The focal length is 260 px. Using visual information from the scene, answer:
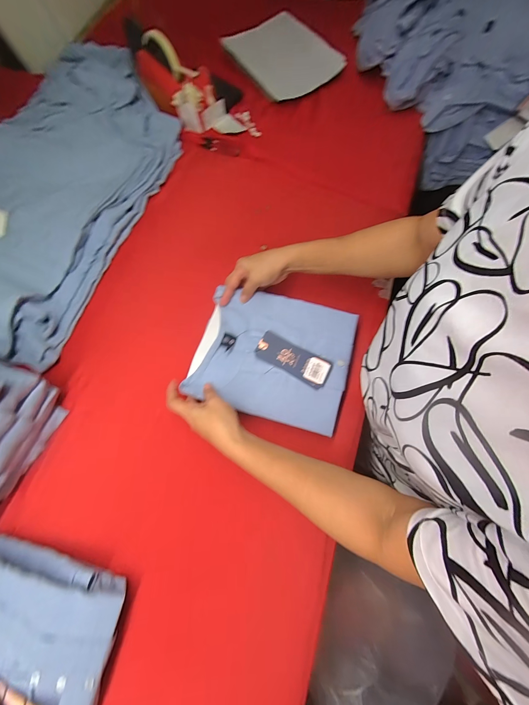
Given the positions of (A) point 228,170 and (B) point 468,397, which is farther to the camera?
(A) point 228,170

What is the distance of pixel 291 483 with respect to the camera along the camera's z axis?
0.314 meters

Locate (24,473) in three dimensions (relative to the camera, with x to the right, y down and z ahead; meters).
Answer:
(-0.389, 0.197, 0.421)

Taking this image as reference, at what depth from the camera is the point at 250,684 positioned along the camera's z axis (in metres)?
0.407

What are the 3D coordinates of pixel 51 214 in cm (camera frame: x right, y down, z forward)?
(-42.5, -27.5, 51.7)

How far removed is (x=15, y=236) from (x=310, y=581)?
35.00 inches

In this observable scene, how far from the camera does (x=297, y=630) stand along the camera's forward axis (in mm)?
450

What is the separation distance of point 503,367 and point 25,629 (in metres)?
0.601

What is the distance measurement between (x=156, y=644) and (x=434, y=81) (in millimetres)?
1158

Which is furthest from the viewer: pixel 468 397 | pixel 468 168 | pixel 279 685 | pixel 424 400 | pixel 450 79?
pixel 468 168

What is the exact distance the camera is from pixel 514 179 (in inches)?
7.97

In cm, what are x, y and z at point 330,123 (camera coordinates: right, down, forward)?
(13.9, -48.2, 54.5)

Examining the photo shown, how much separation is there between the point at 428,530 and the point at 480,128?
0.819m

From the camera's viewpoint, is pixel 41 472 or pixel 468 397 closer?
pixel 468 397

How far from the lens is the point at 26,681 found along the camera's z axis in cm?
31.9

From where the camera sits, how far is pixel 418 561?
215 millimetres

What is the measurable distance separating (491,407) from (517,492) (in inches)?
2.04

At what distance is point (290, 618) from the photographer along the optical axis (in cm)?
46.6

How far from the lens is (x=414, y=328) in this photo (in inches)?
10.37

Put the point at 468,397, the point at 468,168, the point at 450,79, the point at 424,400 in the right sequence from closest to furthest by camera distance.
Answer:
the point at 468,397, the point at 424,400, the point at 450,79, the point at 468,168

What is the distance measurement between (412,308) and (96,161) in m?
0.680

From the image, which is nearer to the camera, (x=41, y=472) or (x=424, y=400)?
(x=424, y=400)

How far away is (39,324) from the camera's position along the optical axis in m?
0.464
